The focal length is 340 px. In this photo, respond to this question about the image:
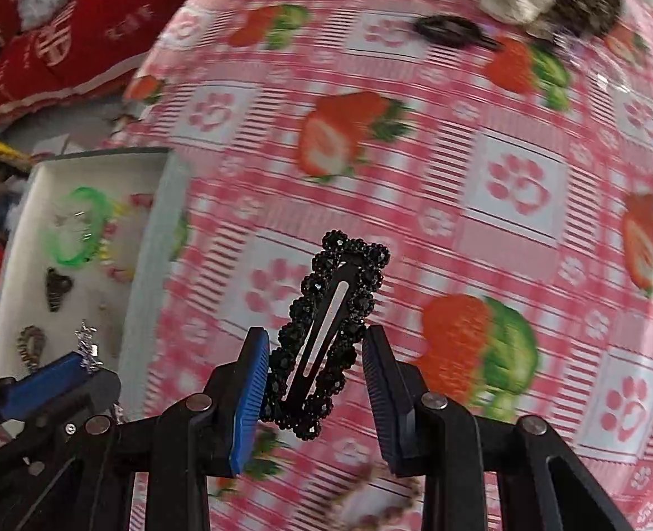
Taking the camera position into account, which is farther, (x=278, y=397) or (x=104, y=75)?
(x=104, y=75)

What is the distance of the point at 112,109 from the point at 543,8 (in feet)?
4.698

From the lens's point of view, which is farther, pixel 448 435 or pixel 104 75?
pixel 104 75

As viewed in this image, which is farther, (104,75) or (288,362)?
(104,75)

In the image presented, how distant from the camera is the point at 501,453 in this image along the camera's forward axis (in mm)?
65

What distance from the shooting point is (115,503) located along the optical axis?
0.048 metres

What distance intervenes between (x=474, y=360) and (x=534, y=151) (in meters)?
0.151

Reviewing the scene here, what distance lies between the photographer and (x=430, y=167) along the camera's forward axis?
217 mm

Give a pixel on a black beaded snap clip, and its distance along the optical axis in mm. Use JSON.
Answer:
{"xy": [329, 328], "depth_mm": 123}

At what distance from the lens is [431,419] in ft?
0.242

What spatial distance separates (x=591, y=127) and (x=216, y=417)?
0.308 meters

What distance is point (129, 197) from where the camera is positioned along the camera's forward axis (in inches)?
9.86

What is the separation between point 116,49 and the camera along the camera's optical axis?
2.807 ft

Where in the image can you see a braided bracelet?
(379, 501)

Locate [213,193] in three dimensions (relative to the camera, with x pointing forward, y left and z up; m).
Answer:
(0.247, 0.085, 0.054)

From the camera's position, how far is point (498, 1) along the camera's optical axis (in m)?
0.220

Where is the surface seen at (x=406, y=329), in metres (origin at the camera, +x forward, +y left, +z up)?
(0.197, -0.047, -0.038)

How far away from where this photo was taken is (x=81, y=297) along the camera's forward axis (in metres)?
0.241

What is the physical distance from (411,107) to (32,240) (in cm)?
39.5
